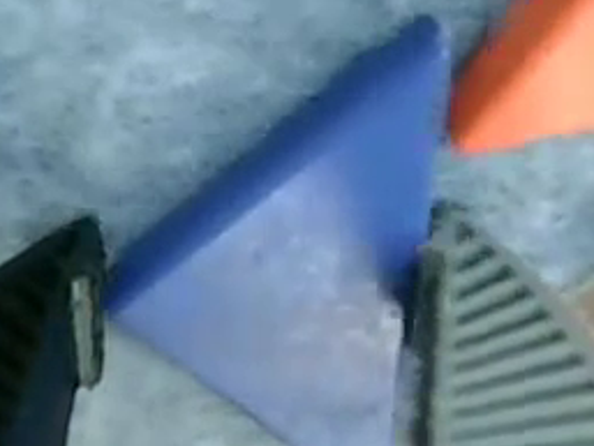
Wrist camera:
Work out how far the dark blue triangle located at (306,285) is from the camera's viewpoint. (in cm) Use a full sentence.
From the lens, the dark blue triangle located at (306,285) is about 10.9 centimeters away.

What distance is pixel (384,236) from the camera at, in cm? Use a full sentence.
In this image, the depth of pixel (384,236) is roughly 10.6 centimeters.

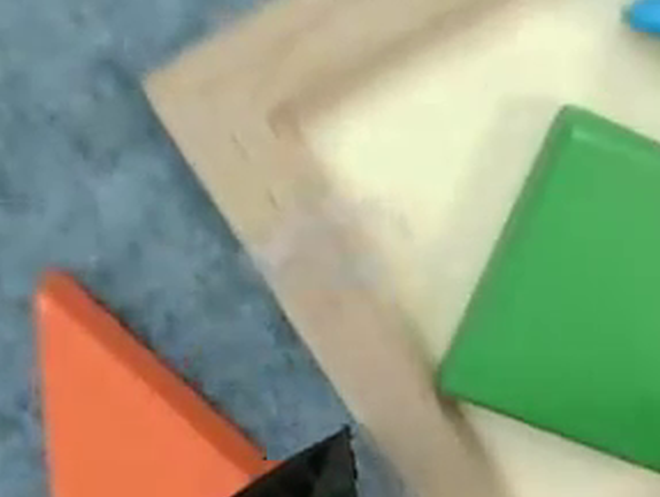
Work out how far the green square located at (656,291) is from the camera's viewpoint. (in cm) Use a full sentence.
From the lens, the green square located at (656,291) is about 11.1 centimeters away.

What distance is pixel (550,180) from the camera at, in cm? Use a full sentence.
In this image, the depth of pixel (550,180) is roughly 10.8 centimeters.

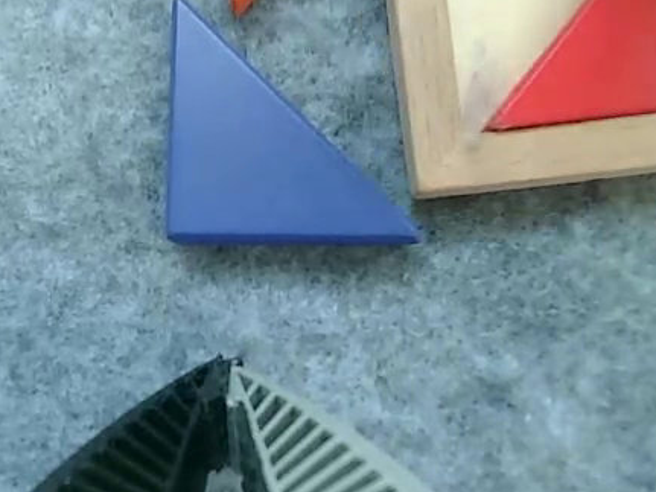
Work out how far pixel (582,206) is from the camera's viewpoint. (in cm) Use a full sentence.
From the lens, pixel (582,206) is about 13.9 centimeters away.

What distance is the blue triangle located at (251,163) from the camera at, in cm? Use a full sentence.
In this image, the depth of the blue triangle located at (251,163) is roughly 12.8 centimeters.

